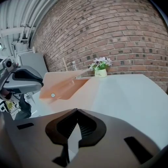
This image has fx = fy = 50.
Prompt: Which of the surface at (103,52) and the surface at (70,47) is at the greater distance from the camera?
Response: the surface at (70,47)

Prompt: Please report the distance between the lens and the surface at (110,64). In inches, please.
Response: around 17.6 inches

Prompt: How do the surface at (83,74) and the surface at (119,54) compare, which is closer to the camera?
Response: the surface at (119,54)

